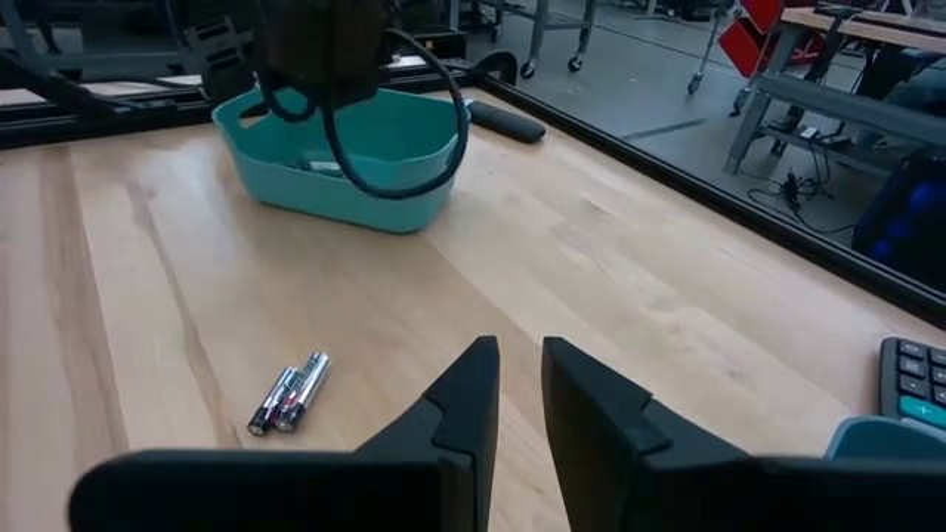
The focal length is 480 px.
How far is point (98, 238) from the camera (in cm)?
37.9
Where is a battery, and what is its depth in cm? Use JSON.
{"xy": [268, 411], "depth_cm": 26.5}
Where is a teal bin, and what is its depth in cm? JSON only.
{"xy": [399, 126], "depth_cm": 49.2}
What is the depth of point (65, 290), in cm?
33.1
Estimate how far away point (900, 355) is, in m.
0.34
